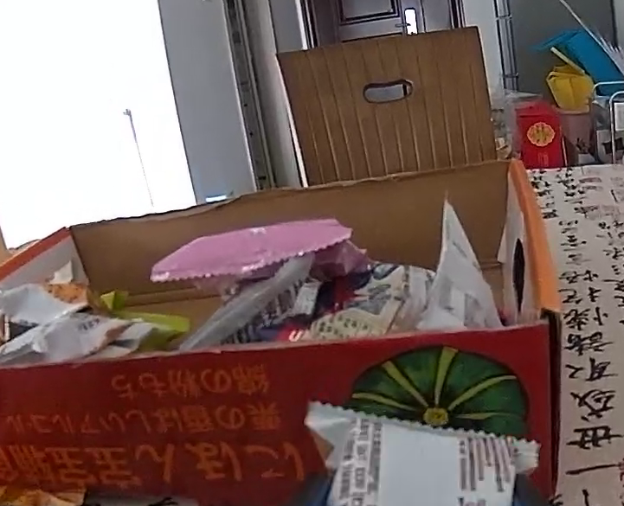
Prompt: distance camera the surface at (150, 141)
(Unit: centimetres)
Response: 289.7 centimetres

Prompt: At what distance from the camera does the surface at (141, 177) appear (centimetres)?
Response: 296.1 centimetres

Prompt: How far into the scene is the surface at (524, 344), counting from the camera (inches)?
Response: 6.8 inches

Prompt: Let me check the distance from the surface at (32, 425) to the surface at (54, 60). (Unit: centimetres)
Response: 304.5 centimetres

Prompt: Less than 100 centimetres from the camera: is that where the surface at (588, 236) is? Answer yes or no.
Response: yes

